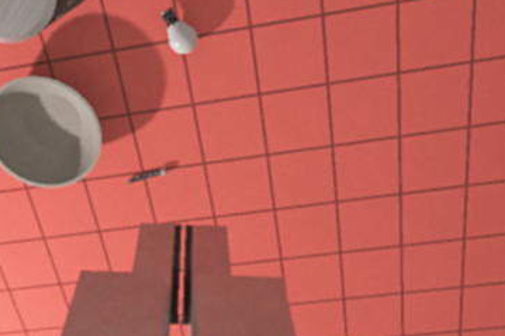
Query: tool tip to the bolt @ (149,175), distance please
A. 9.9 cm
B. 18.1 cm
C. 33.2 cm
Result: C
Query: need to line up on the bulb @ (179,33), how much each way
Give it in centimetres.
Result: Left by 0.9 cm and up by 0.1 cm
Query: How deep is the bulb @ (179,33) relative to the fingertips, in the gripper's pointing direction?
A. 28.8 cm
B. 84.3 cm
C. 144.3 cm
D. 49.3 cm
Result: A
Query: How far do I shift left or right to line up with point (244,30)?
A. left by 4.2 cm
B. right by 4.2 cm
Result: B
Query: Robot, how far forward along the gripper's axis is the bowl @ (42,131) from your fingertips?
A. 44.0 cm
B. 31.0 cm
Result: B
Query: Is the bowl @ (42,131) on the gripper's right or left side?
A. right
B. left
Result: B
